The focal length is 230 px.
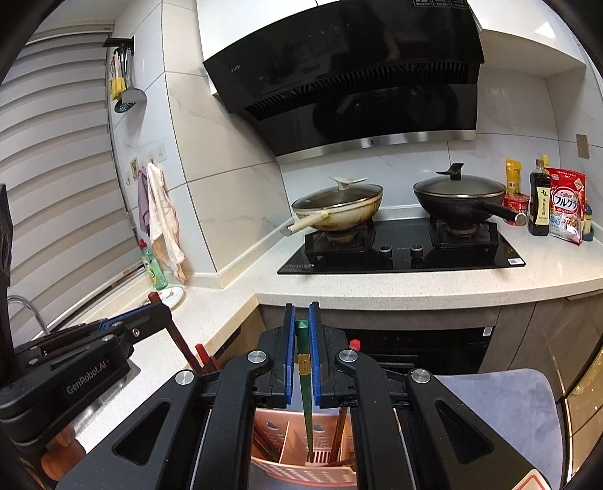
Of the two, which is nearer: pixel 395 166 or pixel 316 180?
pixel 395 166

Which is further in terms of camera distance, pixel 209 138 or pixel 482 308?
pixel 209 138

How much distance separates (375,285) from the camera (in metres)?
0.564

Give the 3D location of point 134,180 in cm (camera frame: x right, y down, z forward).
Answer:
(-67.2, -29.0, 72.2)

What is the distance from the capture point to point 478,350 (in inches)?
18.91

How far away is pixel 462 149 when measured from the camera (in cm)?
74.3

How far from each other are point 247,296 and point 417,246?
506 mm

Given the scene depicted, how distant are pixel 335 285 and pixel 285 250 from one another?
36.5cm

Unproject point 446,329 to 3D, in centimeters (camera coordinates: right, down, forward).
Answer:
(36.9, 19.7, 49.8)

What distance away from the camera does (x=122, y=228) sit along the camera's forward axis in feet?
2.610

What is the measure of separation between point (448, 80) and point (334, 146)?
0.557m

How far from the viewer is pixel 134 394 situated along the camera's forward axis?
340 millimetres

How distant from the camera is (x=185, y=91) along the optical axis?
22.26 inches

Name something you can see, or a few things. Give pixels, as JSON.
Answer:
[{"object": "grey cloth", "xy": [501, 400]}, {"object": "green chopstick", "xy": [304, 381]}]

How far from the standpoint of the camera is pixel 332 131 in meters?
0.849

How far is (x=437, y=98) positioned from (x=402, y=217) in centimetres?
53.8

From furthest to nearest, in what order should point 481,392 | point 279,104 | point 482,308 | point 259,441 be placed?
point 279,104 → point 482,308 → point 481,392 → point 259,441

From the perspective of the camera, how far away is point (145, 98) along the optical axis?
0.532 m
